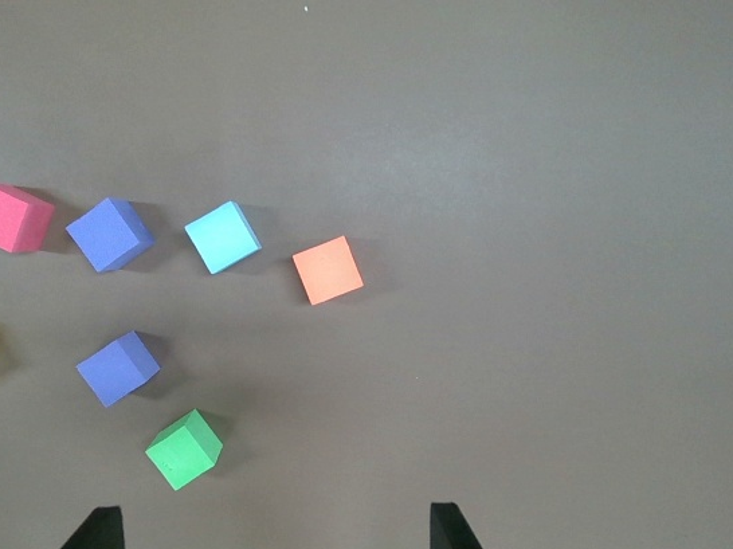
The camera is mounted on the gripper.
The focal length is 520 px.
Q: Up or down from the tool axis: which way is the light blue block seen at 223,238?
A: Up.
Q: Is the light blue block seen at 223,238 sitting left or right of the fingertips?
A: Left.
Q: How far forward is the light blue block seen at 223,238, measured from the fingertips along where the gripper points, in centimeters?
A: Approximately 42.4 centimeters.
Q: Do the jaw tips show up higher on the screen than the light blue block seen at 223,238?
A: No.
